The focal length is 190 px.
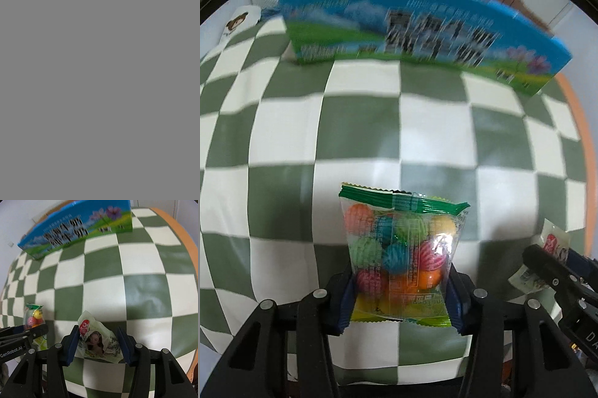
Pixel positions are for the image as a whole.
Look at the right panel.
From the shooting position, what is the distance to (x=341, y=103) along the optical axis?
0.525 ft

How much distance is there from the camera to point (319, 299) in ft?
0.231

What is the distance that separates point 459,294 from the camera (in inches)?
3.04

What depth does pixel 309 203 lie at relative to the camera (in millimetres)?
148

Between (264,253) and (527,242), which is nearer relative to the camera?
(264,253)

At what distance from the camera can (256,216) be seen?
13.9 cm

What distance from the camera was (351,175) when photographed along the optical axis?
15.4 centimetres

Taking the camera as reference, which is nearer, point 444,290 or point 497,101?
point 444,290

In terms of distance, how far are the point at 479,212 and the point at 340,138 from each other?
0.464 feet

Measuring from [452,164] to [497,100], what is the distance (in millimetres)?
112

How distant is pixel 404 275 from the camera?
8.9 centimetres

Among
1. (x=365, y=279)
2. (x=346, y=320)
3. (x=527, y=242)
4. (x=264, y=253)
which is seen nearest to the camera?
(x=346, y=320)

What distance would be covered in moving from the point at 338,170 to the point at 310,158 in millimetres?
29

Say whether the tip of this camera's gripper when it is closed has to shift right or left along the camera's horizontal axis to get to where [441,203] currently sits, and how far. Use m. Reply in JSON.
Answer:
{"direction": "right", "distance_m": 0.021}

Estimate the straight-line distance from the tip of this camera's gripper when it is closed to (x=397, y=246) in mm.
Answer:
43

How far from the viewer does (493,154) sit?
168 mm

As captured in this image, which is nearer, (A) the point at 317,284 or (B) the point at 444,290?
(B) the point at 444,290

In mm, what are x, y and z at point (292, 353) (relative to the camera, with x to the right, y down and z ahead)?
(-104, 148, 113)

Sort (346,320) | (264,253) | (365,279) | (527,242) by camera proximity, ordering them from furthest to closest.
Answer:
(527,242) → (264,253) → (365,279) → (346,320)

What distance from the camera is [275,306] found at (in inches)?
2.48

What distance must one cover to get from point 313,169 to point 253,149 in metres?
0.077

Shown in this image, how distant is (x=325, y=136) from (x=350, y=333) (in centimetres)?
18.2

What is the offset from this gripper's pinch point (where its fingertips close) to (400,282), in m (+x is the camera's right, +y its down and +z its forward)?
(0.001, 0.002, -0.039)

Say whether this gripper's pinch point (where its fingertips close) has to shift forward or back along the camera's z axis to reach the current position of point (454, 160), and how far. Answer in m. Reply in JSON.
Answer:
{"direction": "forward", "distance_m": 0.035}

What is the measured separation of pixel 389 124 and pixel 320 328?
0.527 ft

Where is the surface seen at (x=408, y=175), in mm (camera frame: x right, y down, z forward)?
(8, -20, 159)

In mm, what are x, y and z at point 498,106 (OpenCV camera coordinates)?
(116, -110, 179)
